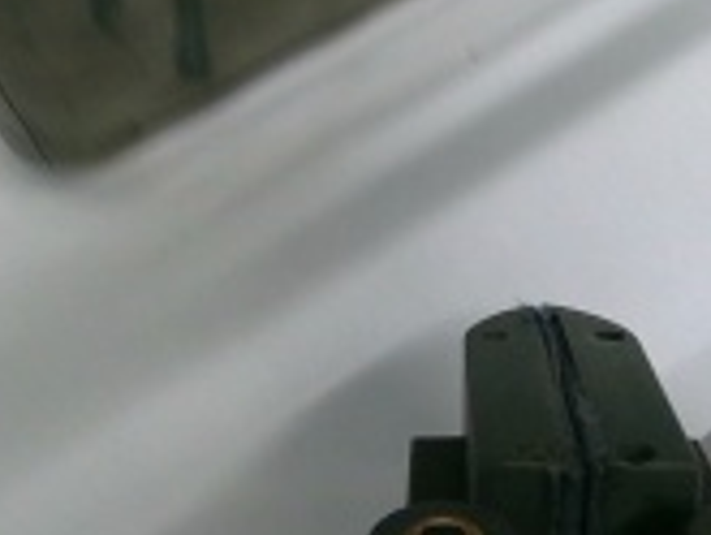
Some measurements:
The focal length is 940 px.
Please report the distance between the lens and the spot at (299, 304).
12.4 cm
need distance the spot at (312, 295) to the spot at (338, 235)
0.9 cm
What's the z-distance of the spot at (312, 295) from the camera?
12.4 cm
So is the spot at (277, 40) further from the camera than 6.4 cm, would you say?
Yes
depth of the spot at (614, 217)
12.6 cm
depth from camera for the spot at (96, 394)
12.0 cm
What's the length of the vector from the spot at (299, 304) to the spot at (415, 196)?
2.2 cm
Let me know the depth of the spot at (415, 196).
12.9 cm
